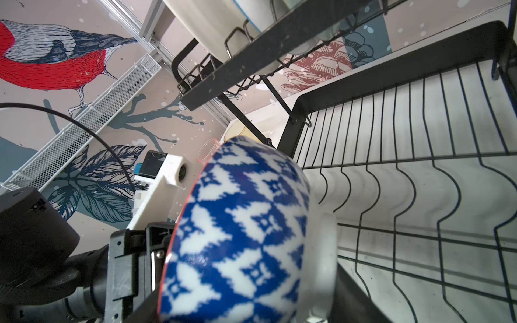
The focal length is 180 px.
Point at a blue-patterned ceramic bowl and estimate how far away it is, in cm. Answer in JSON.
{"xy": [232, 269], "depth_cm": 6.0}
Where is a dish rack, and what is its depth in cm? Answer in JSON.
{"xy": [402, 149], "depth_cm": 24.5}
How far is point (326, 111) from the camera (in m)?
0.40
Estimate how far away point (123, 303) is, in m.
0.13
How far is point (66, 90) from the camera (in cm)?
50.5
